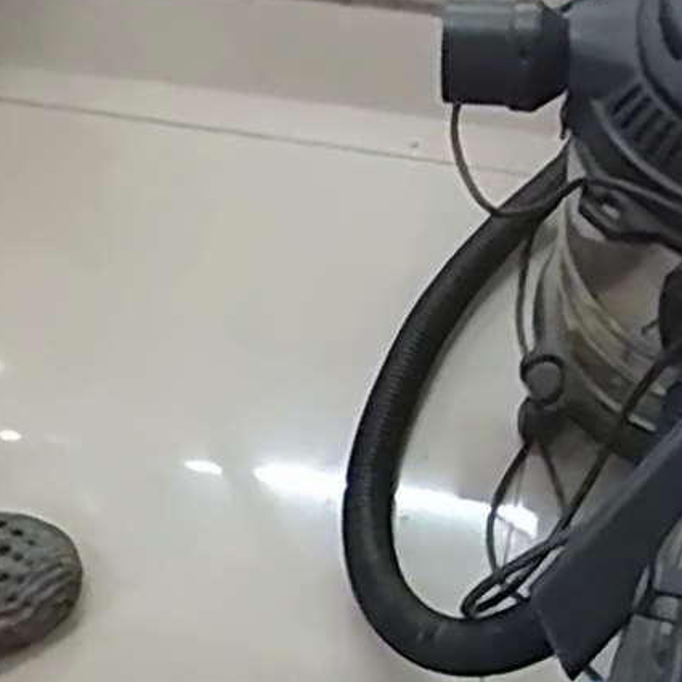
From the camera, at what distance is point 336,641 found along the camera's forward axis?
2.830 ft

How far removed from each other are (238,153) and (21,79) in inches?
9.68

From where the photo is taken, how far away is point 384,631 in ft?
2.428

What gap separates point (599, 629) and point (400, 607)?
0.225 meters

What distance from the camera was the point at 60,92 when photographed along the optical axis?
3.836 feet

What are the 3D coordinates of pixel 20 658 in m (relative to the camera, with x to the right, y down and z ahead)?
(-0.256, 0.255, 0.862)

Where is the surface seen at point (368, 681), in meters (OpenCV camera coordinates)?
(0.021, 0.271, 0.838)

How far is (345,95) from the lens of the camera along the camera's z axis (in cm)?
118.2

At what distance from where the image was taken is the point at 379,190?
106.2cm

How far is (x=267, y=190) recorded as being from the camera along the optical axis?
1.097m

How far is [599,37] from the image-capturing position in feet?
2.158

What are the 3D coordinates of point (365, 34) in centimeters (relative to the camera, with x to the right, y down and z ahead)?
(2.7, -31.5, 116.8)

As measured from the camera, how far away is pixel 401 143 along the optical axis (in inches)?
41.95

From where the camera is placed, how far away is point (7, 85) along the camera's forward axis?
3.838ft

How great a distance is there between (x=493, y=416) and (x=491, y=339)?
69 millimetres
